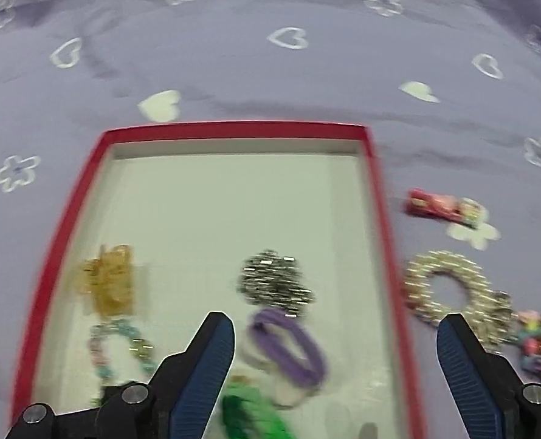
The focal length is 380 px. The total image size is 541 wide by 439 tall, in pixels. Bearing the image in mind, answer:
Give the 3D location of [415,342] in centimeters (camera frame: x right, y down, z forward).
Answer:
(8.3, 7.3, 20.1)

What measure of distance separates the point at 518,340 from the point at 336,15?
1.222 feet

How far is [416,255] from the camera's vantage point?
0.785ft

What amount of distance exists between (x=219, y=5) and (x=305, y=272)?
312 mm

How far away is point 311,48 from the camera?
0.349 m

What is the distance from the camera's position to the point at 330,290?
0.222 meters

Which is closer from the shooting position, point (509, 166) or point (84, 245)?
point (84, 245)

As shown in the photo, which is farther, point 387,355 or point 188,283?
point 188,283

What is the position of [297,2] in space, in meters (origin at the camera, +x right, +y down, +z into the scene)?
(0.022, -0.249, 0.379)

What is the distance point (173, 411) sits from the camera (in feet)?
0.245

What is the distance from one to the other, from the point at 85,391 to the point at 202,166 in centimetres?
18.2

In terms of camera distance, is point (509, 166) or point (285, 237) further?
point (509, 166)

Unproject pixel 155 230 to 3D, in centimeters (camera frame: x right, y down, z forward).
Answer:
(-8.0, 0.7, 25.2)

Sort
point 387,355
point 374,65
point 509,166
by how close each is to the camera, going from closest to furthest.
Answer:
1. point 387,355
2. point 509,166
3. point 374,65

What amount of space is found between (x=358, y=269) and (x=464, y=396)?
149mm

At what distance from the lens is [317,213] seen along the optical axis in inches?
10.12

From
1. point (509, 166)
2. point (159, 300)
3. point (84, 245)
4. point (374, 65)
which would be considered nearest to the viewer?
point (159, 300)

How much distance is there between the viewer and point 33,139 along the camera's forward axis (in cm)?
28.7

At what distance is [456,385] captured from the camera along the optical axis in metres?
0.088

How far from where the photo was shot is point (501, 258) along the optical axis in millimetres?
237

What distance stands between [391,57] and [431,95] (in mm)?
62

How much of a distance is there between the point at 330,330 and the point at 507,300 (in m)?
0.126

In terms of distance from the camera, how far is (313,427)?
17.1cm
